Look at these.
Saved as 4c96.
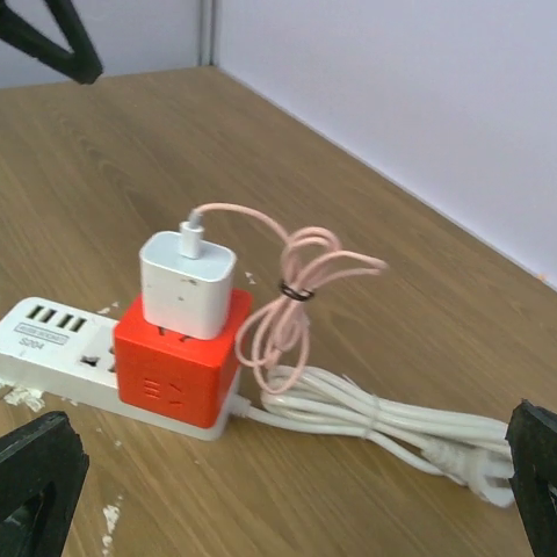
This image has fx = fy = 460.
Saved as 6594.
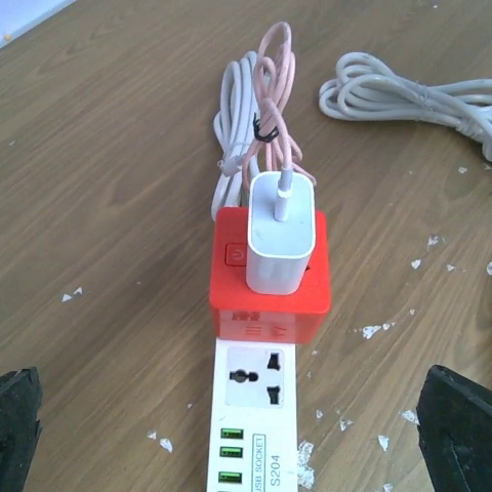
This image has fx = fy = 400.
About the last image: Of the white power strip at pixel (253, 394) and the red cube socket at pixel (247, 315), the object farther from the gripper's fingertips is the white power strip.
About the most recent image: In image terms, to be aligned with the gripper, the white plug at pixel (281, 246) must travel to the left.
